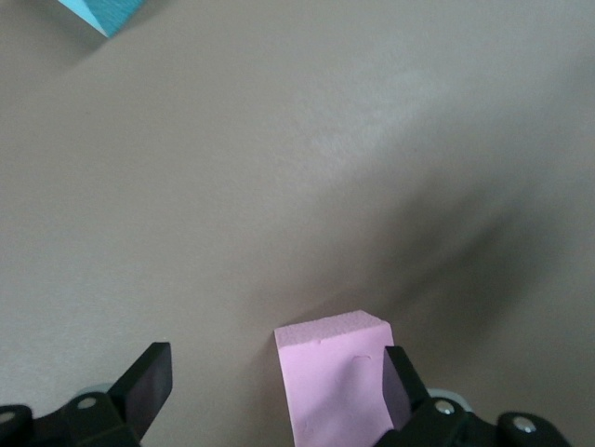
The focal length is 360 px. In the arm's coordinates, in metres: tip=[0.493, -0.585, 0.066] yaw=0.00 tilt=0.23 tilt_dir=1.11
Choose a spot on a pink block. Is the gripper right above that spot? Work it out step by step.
Pink block: at (329, 356)
Where the gripper would land: (276, 355)
Error right in the image ≈ 0.027 m
Error up in the image ≈ -0.001 m
Image right, in the arm's axes = (cos(yaw), sin(yaw)) = (cos(0.00), sin(0.00)) = (1.000, 0.000)
Image up, in the arm's axes = (-sin(yaw), cos(yaw)) = (0.000, 1.000)
Move = error right · image right + error up · image up = 0.027 · (1.000, 0.000) + (-0.001) · (0.000, 1.000) = (0.027, -0.001) m
Target = tip + move = (0.493, -0.585) + (0.027, -0.001) = (0.520, -0.586) m
Length of the move = √(0.027² + (-0.001)²) = 0.027 m
Lined up (within 0.02 m)? 0.027 ≥ 0.02, so no
